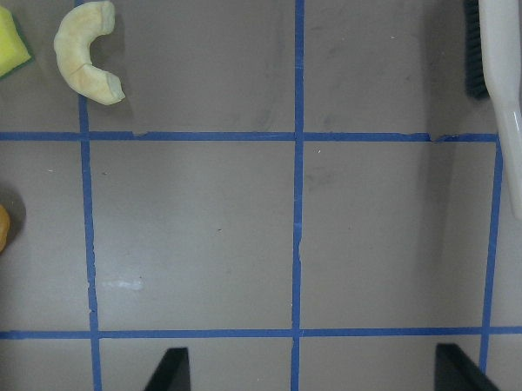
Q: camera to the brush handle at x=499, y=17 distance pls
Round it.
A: I'd say 16 inches.
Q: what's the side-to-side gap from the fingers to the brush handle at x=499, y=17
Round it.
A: Around 8 inches right.
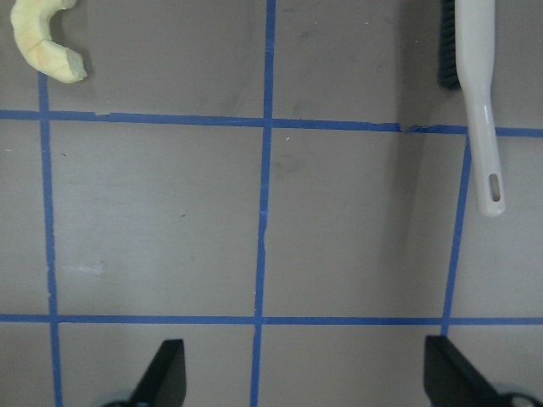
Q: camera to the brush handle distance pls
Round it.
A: I'd say 15 inches.
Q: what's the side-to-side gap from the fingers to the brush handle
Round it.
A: Around 7 inches right.
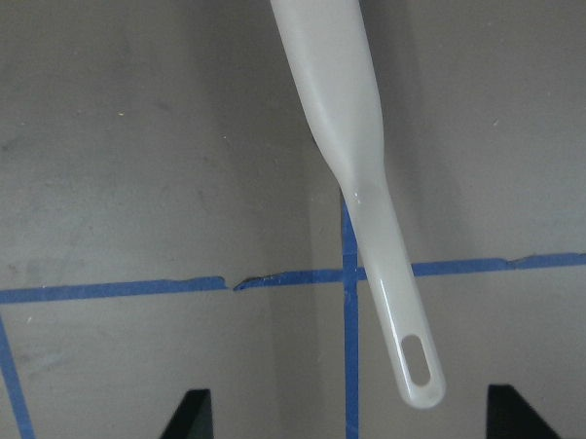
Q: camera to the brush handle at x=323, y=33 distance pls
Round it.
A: I'd say 8 inches.
